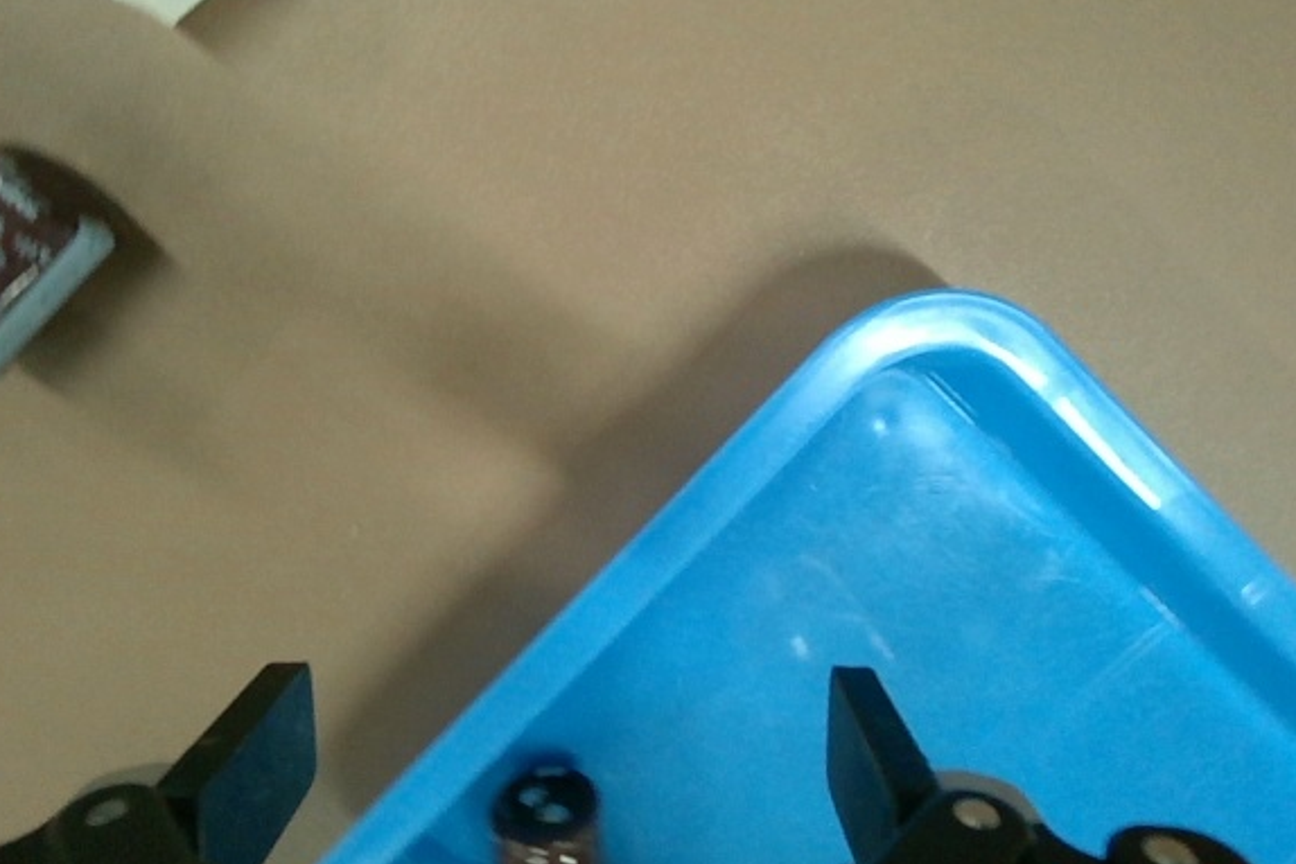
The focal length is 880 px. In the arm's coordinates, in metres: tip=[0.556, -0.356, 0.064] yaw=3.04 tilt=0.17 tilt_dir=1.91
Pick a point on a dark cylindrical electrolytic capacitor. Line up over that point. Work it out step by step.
Dark cylindrical electrolytic capacitor: pixel (545, 813)
Going straight down, the gripper lands at: (568, 611)
Offset right in the image: about -0.008 m
Offset up in the image: about -0.065 m
Image right, in the arm's axes = (cos(yaw), sin(yaw)) = (cos(3.04), sin(3.04)) = (-0.995, 0.101)
Image up, in the arm's axes = (-sin(yaw), cos(yaw)) = (-0.101, -0.995)
Move = offset right * image right + offset up * image up = -0.008 * (-0.995, 0.101) + (-0.065) * (-0.101, -0.995) = (0.015, 0.064) m
Goal = tip + move = (0.556, -0.356) + (0.015, 0.064) = (0.571, -0.292) m
Length of the move = sqrt(0.015^2 + 0.064^2) = 0.066 m
Lined up already (within 0.02 m)? 0.066 >= 0.02, so no
